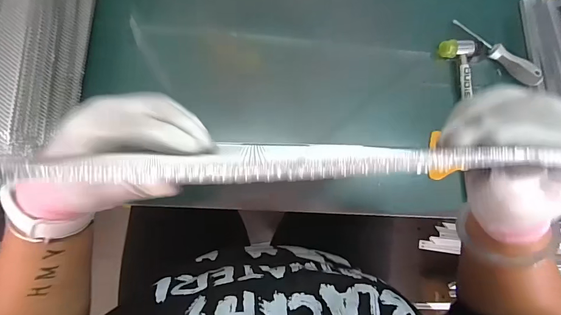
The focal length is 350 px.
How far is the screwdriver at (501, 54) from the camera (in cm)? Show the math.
Opposite edges: (452, 22), (543, 77)
Actual size across the line of sight ≈ 16.2 cm
Size in the image = sqrt((543 - 452)^2 + (77 - 22)^2) = 106 px
Depth = focal length * actual size / size in the image = 350 * 16.2 / 106 = 53.5 cm
